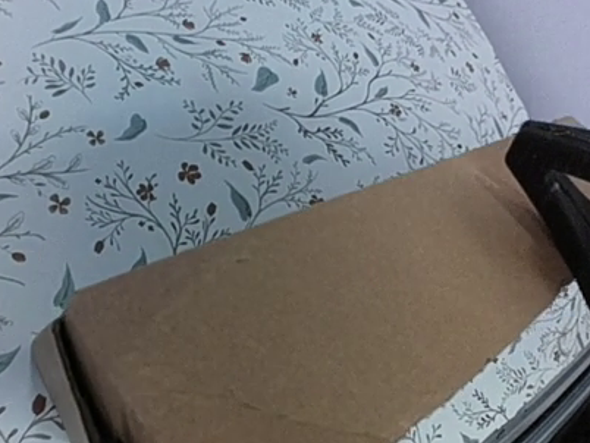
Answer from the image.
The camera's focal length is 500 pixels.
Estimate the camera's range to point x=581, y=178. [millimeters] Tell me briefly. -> Estimated at 138 millimetres.
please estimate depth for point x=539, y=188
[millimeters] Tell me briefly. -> The depth is 152 millimetres.
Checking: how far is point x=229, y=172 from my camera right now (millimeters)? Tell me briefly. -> It's roughly 355 millimetres from the lens.
